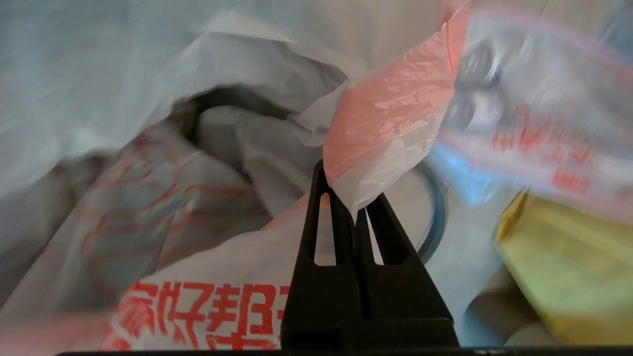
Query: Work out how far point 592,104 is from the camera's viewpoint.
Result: It's about 353 mm away.
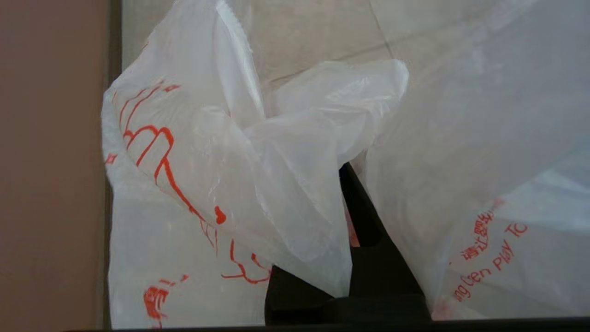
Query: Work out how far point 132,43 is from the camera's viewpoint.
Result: It's about 730 mm away.
